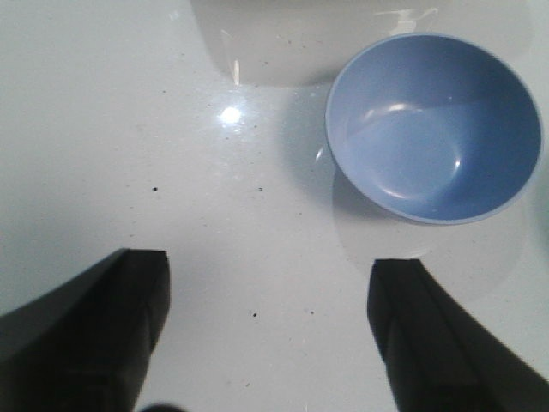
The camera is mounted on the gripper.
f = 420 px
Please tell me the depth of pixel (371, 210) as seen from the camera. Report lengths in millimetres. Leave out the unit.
303
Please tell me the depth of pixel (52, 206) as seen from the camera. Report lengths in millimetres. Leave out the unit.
308
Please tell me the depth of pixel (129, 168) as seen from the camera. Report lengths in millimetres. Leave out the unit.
317
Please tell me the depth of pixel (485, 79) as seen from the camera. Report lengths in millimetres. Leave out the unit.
292
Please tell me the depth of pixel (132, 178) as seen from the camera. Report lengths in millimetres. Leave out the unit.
314
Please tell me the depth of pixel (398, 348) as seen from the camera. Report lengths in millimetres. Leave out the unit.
87
